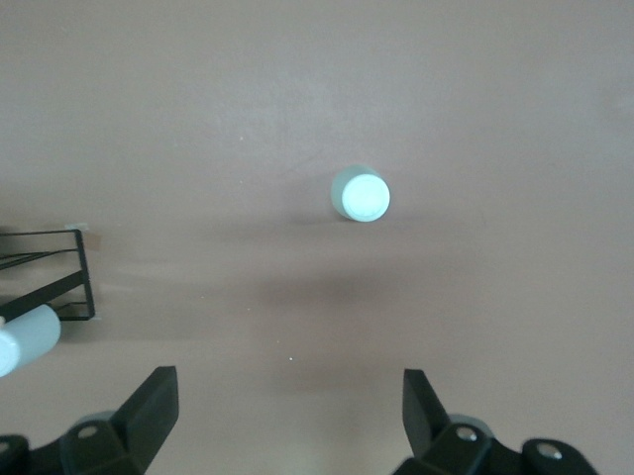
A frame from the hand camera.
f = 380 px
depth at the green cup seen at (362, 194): 17.5 in
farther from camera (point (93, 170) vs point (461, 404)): point (461, 404)
